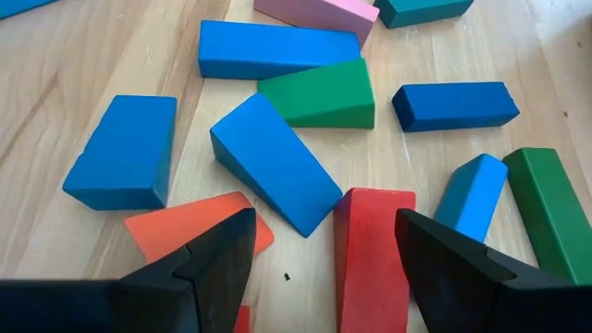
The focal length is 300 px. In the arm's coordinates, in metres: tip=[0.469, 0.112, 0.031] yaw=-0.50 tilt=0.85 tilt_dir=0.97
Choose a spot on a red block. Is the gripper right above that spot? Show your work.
Red block: pixel (372, 254)
Going straight down, the gripper lands at: (313, 239)
Gap right in the image ≈ 0.022 m
Gap up in the image ≈ -0.009 m
Image right, in the arm's axes = (cos(yaw), sin(yaw)) = (cos(-0.50), sin(-0.50)) = (0.878, -0.479)
Image up, in the arm's axes = (-sin(yaw), cos(yaw)) = (0.479, 0.878)
Move = gap right * image right + gap up * image up = 0.022 * (0.878, -0.479) + (-0.009) * (0.479, 0.878) = (0.015, -0.018) m
Target = tip + move = (0.469, 0.112) + (0.015, -0.018) = (0.484, 0.094) m
Length of the move = sqrt(0.015^2 + (-0.018)^2) = 0.023 m
Lined up (within 0.02 m)? 0.023 >= 0.02, so no
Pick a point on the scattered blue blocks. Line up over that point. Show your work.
Scattered blue blocks: pixel (273, 162)
Going straight down, the gripper lands at: (313, 239)
Gap right in the image ≈ -0.020 m
Gap up in the image ≈ 0.029 m
Image right, in the arm's axes = (cos(yaw), sin(yaw)) = (cos(-0.50), sin(-0.50)) = (0.878, -0.479)
Image up, in the arm's axes = (-sin(yaw), cos(yaw)) = (0.479, 0.878)
Move = gap right * image right + gap up * image up = -0.020 * (0.878, -0.479) + 0.029 * (0.479, 0.878) = (-0.004, 0.035) m
Target = tip + move = (0.469, 0.112) + (-0.004, 0.035) = (0.465, 0.147) m
Length of the move = sqrt((-0.004)^2 + 0.035^2) = 0.035 m
Already lined up (within 0.02 m)? 0.035 >= 0.02, so no
